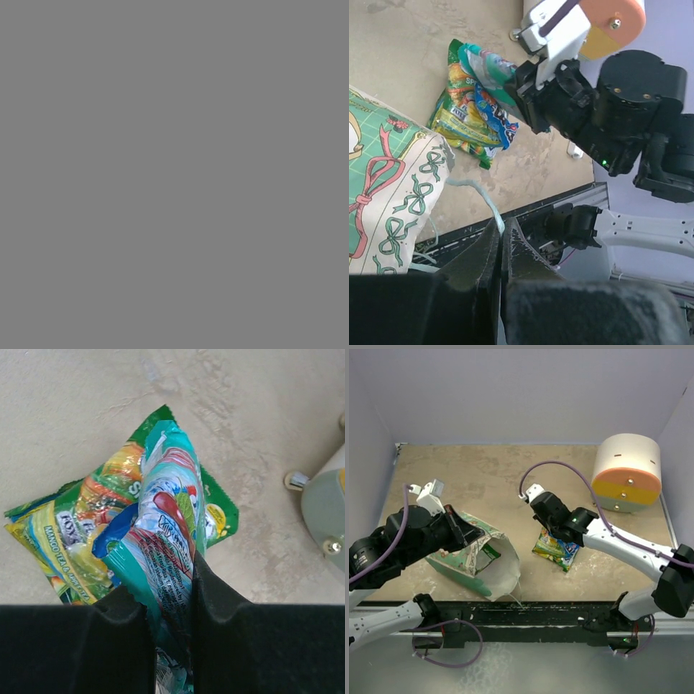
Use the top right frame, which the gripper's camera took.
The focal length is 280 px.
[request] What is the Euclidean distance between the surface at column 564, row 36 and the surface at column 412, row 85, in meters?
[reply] roughly 0.302 meters
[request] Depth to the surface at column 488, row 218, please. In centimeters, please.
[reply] It's about 55.9 centimeters away.
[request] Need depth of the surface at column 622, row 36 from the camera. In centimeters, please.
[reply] It's roughly 58.3 centimeters from the lens.
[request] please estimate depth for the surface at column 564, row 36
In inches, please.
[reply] Somewhere near 9.9 inches.
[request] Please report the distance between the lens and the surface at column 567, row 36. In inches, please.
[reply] 10.0 inches or so.
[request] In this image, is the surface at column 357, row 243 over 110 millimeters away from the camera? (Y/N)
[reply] Y
